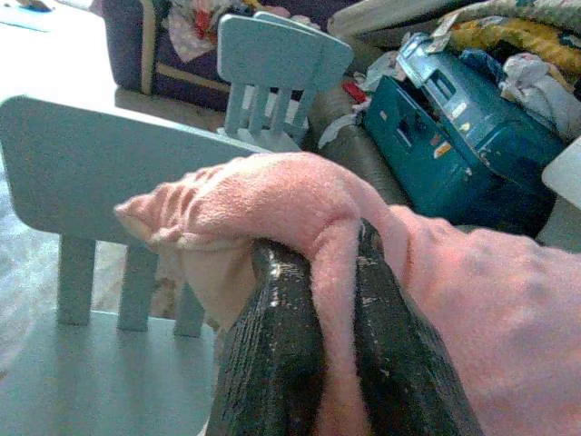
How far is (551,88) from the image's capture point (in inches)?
30.33

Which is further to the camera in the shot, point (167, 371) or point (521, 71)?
point (521, 71)

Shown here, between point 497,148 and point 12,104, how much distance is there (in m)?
0.777

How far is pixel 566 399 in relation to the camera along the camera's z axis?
0.087m

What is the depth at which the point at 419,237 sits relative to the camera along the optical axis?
0.127m

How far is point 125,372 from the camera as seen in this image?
0.570 meters

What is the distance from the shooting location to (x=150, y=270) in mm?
573

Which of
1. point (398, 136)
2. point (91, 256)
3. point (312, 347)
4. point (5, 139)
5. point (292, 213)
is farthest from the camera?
point (398, 136)

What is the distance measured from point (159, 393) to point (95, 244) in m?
0.247

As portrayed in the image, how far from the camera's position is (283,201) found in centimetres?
8.2

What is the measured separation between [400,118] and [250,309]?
3.373ft

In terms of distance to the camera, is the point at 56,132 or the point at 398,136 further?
the point at 398,136

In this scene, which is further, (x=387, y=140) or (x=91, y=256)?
(x=387, y=140)

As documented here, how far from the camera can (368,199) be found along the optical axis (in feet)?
0.365

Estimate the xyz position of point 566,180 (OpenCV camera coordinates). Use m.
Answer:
(0.489, -0.070, 0.667)

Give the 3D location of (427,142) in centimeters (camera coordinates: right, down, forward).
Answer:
(31.6, -18.5, 88.8)

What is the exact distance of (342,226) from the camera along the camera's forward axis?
76 mm

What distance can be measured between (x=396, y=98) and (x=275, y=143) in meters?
0.433

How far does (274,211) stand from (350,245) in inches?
0.78

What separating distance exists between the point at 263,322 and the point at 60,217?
53.6 cm

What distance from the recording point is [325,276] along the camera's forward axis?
68mm

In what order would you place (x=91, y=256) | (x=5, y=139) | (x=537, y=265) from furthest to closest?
(x=91, y=256), (x=5, y=139), (x=537, y=265)

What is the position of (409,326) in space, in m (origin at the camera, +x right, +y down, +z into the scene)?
(0.019, 0.018, 0.062)
